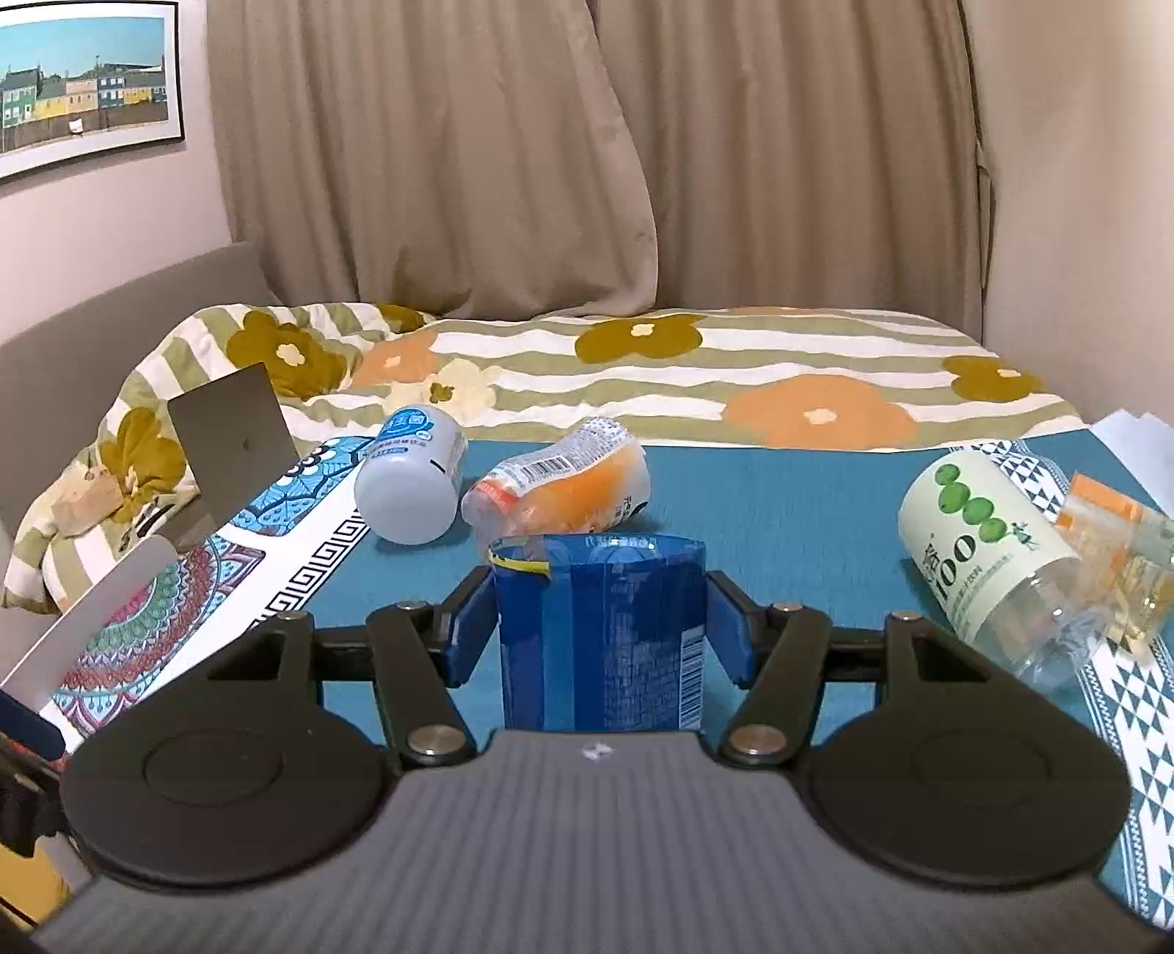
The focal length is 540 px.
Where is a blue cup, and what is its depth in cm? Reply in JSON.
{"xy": [601, 614], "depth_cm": 11.0}
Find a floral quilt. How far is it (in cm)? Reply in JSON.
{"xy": [739, 376], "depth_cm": 87.5}
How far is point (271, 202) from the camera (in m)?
1.252
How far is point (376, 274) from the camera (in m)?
1.377
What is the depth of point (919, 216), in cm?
107.3
